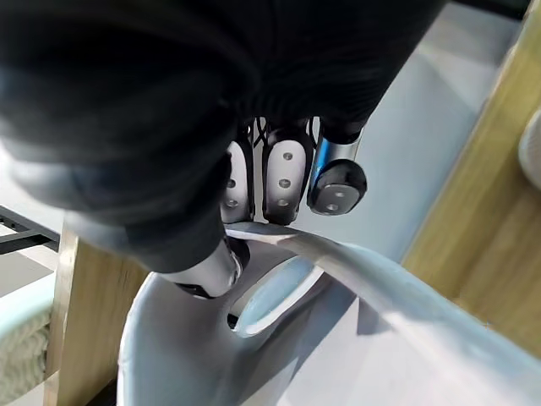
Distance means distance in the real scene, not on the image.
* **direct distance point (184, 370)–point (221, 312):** 3.3 cm
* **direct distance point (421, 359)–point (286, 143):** 9.9 cm
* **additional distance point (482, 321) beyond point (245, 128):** 15.8 cm
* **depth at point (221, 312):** 14.8 cm
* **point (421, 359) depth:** 9.9 cm
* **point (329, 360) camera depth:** 12.6 cm
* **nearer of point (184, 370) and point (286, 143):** point (286, 143)
